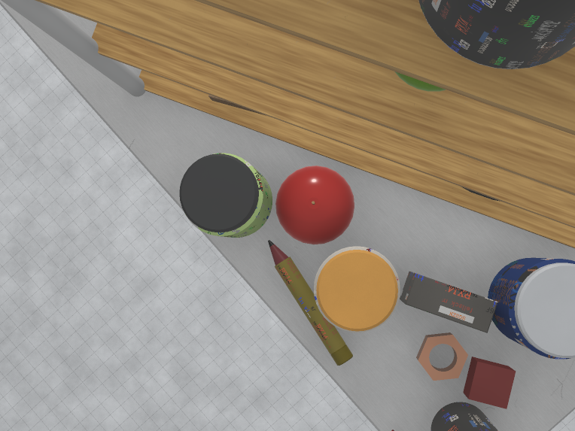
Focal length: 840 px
Find the depth of the marker near (x=309, y=305). Reply in plain English.
In camera coordinates, the marker near (x=309, y=305) has a depth of 755 mm.
How far away does the box near (x=448, y=302) sit from the point where this was shot? Reply in plain English.
The box near (x=448, y=302) is at a depth of 688 mm.
Is the point at (x=363, y=161) farther from the camera than the point at (x=365, y=55)?
yes
Please report the distance between the lens and the jar near (x=225, y=195). Reply in plain English.
The jar near (x=225, y=195) has a depth from the camera of 669 mm.
is the point at (x=284, y=296) more distant from the lens than the point at (x=187, y=339)
no
At what distance from the camera does the point at (x=82, y=287) appear? Reply in plain English.
The point at (x=82, y=287) lies at roughly 1639 mm from the camera.
Please tell me the depth of the point at (x=485, y=429) as seen from the camera. Reply in plain English.
The picture puts the point at (x=485, y=429) at a depth of 639 mm.
camera to the point at (x=126, y=75) distance pls
Reply in plain English.
The distance between the camera and the point at (x=126, y=75) comes out to 724 mm.
